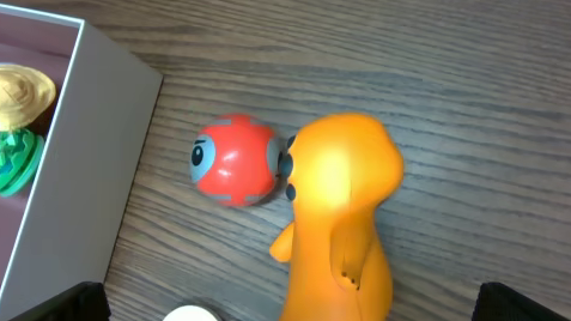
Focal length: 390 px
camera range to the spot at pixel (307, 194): 21 cm
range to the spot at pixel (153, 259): 28 cm
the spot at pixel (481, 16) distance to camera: 27 cm
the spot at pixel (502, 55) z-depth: 26 cm
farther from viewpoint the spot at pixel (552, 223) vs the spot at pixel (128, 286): the spot at pixel (128, 286)
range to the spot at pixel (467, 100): 26 cm
